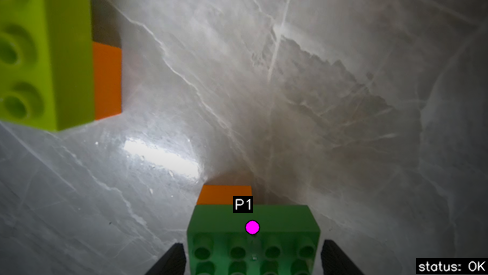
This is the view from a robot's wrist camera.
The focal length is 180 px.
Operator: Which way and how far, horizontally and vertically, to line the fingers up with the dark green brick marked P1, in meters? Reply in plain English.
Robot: The offset is 0.001 meters right and 0.019 meters up.
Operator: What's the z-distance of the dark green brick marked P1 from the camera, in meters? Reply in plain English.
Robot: Looks like 0.086 meters.
